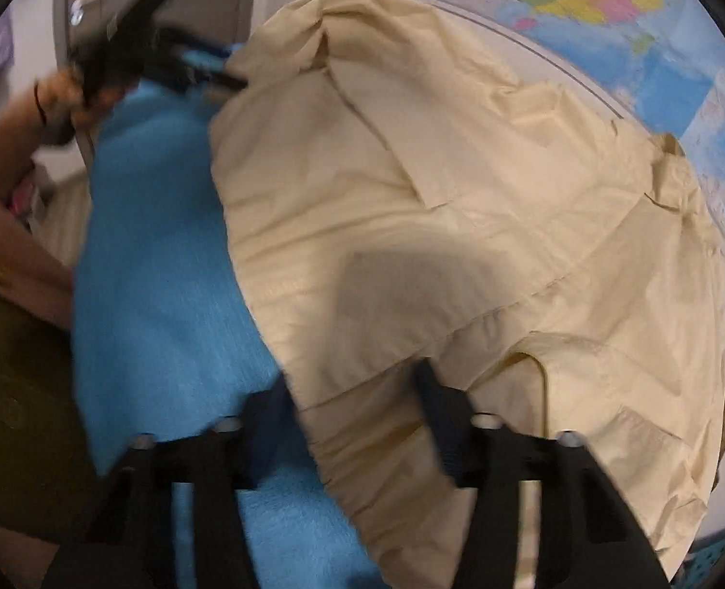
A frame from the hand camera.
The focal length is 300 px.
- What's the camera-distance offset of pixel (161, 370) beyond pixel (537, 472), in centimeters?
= 7.8
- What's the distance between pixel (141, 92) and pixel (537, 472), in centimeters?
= 38.1
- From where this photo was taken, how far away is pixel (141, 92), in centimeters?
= 17.9
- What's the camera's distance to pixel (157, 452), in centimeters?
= 5.8
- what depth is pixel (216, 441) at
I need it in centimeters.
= 6.6
